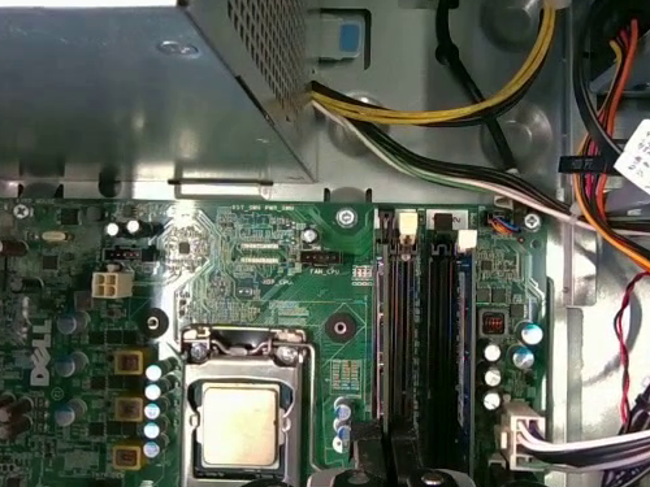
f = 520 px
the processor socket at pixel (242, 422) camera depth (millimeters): 199
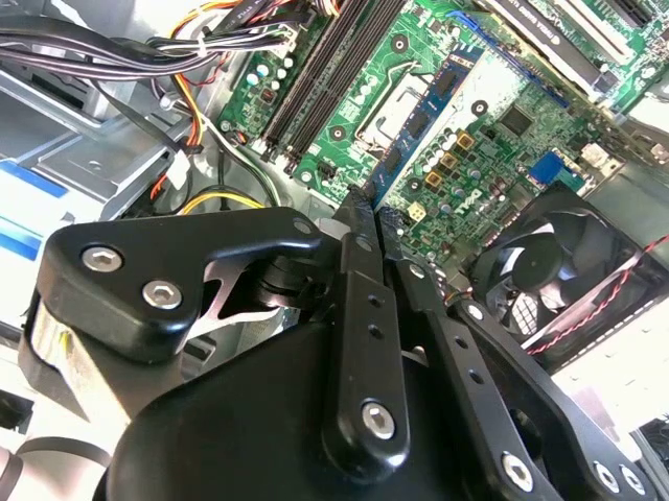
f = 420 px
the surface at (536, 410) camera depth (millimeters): 93
